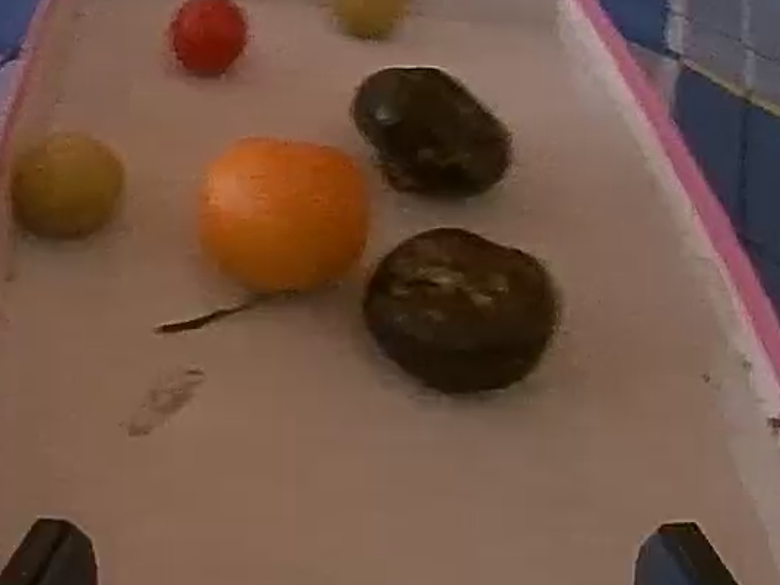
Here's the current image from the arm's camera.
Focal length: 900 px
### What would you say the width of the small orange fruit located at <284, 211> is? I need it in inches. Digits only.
1.6

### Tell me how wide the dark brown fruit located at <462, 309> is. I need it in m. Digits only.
0.044

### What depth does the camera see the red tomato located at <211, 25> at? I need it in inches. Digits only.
10.8

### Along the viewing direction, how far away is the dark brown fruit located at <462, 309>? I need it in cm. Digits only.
20.1

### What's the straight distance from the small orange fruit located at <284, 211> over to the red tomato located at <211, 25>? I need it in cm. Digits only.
10.1

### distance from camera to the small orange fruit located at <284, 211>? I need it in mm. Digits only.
204

